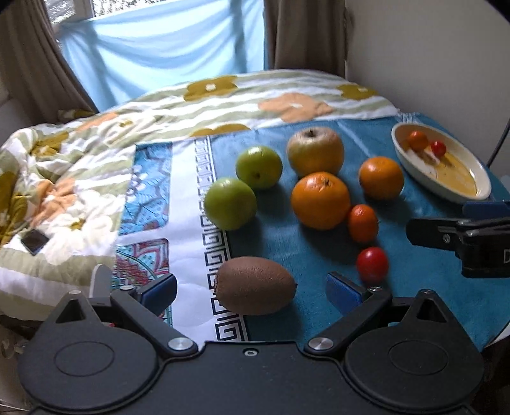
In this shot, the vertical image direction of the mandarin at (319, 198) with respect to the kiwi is up.
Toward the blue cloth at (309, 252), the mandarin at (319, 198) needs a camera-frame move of 0.7 cm to the left, 5.4 cm down and 1.2 cm forward.
